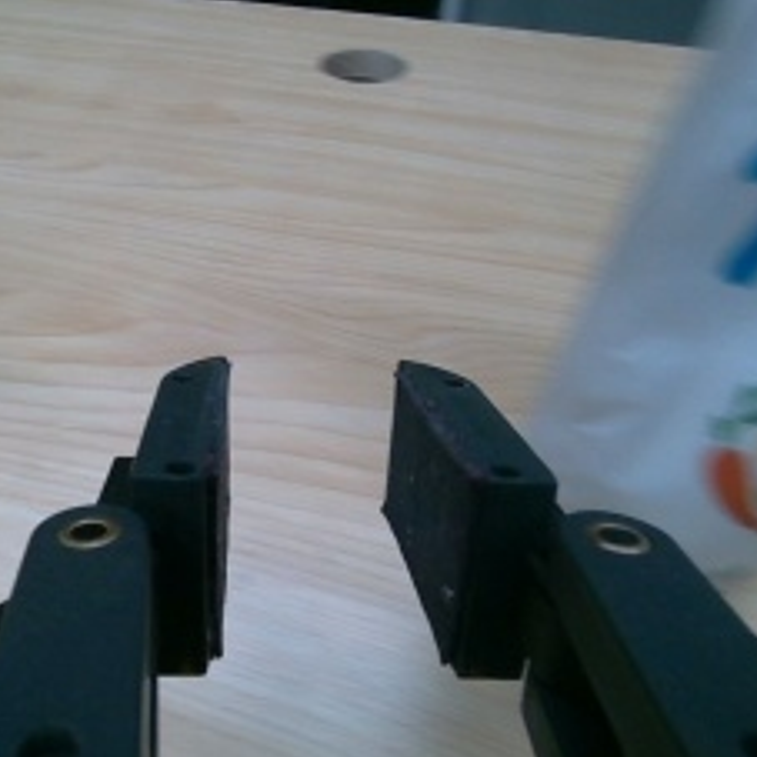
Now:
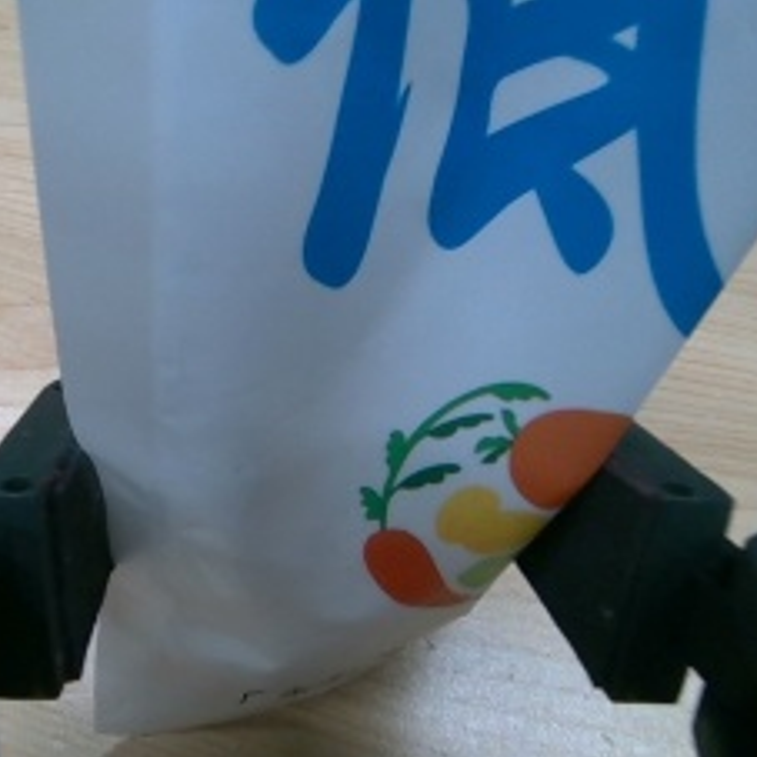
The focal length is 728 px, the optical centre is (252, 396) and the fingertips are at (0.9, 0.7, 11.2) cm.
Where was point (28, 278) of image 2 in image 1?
[147, 301]
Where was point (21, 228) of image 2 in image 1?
[138, 264]
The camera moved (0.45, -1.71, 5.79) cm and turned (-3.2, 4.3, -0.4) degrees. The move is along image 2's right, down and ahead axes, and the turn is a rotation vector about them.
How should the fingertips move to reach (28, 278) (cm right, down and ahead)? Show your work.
In image 1: (147, 301)
Lens distortion: small
Corrected for the turn = (147, 301) rotated by (3.2, -4.3, 0.4) degrees = (90, 257)
Parallax in x = 90 - 28 = 62 px
Pixels from centre = 90 - 252 = -162 px
Depth = (focal length * move right - pixels from centre * move ahead) / parallax = (728 * 0.45 - (-162) * 5.79) / 62 = (327.6 - (-937.98)) / 62 = 1265.58 / 62 = 20.4 cm
Right of the camera = (x - centre x) * depth / focal length = (28 - 252) * 20.4 / 728 = -6.3 cm
Down from the camera = (y - centre y) * depth / focal length = (278 - 396) * 20.4 / 728 = -3.3 cm
Offset = (right, down, depth) - fingertips = (-6.3, -3.3, 20.4) - (0.9, 0.7, 11.2) = (-7.2, -4.0, 9.2) cm
Between the fingers? no
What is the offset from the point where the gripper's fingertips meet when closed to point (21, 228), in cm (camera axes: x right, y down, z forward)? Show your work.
In image 1: (138, 264)
Lens distortion: small
Corrected for the turn = (138, 264) rotated by (3.2, -4.3, 0.4) degrees = (81, 218)
Parallax in x = 81 - 21 = 60 px
Pixels from centre = 81 - 252 = -171 px
Depth = (focal length * move right - pixels from centre * move ahead) / parallax = (728 * 0.45 - (-171) * 5.79) / 60 = (327.6 - (-990.09)) / 60 = 1317.69 / 60 = 22.0 cm
Right of the camera = (x - centre x) * depth / focal length = (21 - 252) * 22.0 / 728 = -7.0 cm
Down from the camera = (y - centre y) * depth / focal length = (228 - 396) * 22.0 / 728 = -5.1 cm
Offset = (right, down, depth) - fingertips = (-7.0, -5.1, 22.0) - (0.9, 0.7, 11.2) = (-7.9, -5.8, 10.8) cm
Between the fingers? no
